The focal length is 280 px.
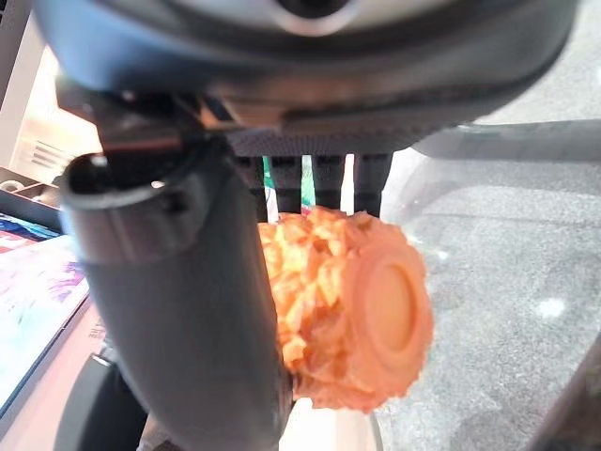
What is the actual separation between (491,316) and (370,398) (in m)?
0.498

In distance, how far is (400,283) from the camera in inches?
3.98

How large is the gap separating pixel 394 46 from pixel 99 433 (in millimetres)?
199

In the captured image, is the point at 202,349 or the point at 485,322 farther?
the point at 485,322

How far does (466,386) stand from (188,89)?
575 millimetres

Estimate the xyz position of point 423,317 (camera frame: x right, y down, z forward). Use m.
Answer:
(0.045, 0.030, 0.105)

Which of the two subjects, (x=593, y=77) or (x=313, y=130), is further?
(x=593, y=77)

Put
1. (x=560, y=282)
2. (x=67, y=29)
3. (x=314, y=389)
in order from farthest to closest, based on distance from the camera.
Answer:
(x=560, y=282) → (x=314, y=389) → (x=67, y=29)

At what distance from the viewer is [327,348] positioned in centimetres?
8.5

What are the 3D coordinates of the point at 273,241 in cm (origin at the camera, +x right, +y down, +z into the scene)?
(-1.0, 0.3, 10.4)

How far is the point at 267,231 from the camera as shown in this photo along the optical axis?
0.110 meters

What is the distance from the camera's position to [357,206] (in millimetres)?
127

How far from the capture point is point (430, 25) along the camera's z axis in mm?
42

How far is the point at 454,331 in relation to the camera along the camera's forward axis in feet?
1.706

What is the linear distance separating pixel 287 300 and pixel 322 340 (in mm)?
16

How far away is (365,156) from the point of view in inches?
3.91

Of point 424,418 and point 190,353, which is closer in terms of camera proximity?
point 190,353

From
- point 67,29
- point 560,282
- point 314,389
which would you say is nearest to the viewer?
point 67,29

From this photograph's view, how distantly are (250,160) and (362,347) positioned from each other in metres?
0.070

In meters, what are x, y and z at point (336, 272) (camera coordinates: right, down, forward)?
(0.011, 0.012, 0.088)

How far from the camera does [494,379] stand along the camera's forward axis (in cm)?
43.5

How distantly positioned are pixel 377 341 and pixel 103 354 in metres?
0.146

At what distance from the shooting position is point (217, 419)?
66 mm
